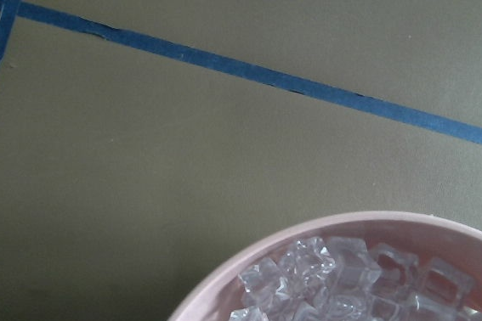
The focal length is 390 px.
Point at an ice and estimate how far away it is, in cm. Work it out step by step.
Pixel: (441, 282)
Edge pixels: (421, 270), (464, 295)
Span in pixels = sqrt((464 - 421)**2 + (295 - 270)**2) = 50 px
Real span ~ 2.5 cm
Depth = focal length * real span / span in pixels = 390 * 2.5 / 50 = 19.5 cm
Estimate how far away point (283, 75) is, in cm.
25.0
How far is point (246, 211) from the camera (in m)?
0.249
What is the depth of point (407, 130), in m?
0.249
